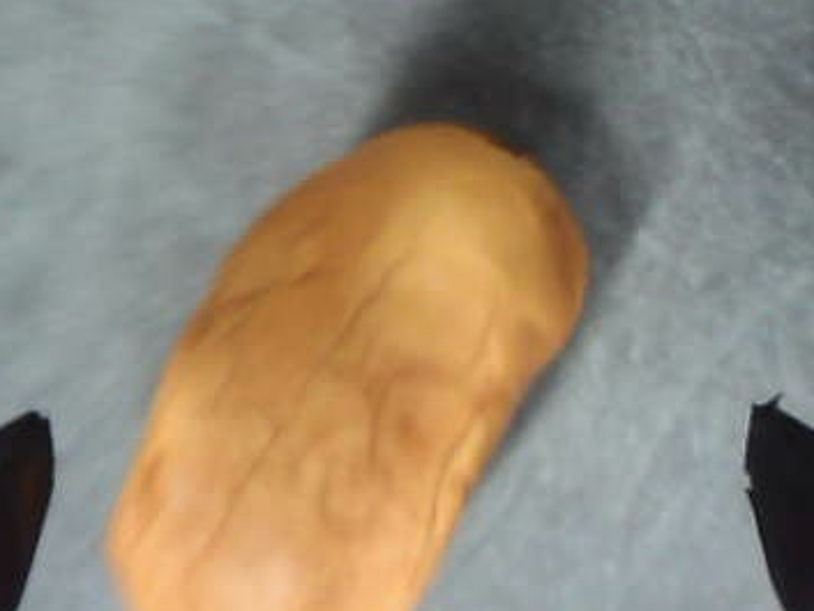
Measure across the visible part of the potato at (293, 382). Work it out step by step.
Actual size ~ 4.6 cm
Opposite edges: (190, 324), (472, 483)
Size in pixels = sqrt((472 - 190)**2 + (483 - 324)**2) = 324 px
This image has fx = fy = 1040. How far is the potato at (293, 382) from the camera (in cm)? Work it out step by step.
Depth = focal length * actual size / size in pixels = 1040 * 4.6 / 324 = 14.8 cm
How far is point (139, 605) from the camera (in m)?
0.15
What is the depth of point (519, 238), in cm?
13.9
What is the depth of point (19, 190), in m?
0.19
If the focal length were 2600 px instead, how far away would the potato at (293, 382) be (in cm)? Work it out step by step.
Depth = focal length * actual size / size in pixels = 2600 * 4.6 / 324 = 36.9 cm
